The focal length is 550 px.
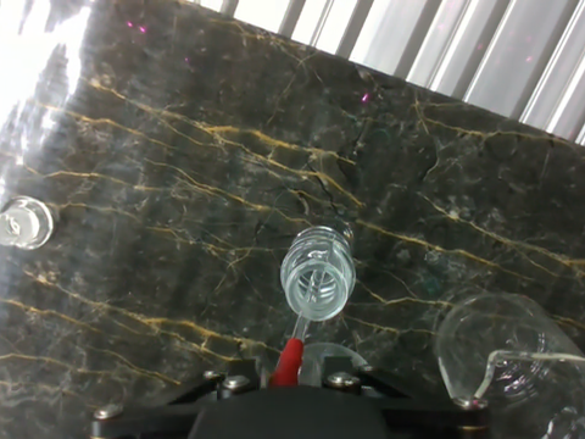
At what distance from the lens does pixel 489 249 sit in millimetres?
366

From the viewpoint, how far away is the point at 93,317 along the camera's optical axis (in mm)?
400

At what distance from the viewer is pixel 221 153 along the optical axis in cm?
36.9

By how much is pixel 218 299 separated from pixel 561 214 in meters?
0.24

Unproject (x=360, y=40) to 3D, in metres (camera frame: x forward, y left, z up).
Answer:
(0.348, -0.043, 0.113)

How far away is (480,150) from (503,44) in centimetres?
6.7

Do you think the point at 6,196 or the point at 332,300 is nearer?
the point at 332,300

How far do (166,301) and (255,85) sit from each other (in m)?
0.16

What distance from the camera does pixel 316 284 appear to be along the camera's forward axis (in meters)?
0.31

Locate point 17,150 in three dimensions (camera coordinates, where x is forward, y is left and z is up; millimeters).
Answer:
(380, 188, 47)

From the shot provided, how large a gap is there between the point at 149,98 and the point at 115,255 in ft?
0.37

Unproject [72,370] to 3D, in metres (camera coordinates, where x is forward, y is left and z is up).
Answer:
(0.410, 0.162, -0.111)

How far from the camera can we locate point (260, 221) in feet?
1.23

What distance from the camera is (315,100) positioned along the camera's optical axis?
35.7 centimetres

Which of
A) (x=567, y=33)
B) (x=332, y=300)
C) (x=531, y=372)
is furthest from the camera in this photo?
(x=531, y=372)

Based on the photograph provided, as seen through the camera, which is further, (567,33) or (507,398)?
(507,398)

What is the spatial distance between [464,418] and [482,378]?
17.8 centimetres

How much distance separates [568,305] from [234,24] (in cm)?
28.7

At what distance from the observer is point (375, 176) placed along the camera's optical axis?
1.192 feet

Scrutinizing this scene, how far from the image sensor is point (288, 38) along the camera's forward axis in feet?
1.15

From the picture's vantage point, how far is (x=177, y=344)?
1.308 feet

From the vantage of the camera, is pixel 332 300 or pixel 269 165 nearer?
pixel 332 300

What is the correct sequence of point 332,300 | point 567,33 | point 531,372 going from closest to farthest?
point 332,300 → point 567,33 → point 531,372
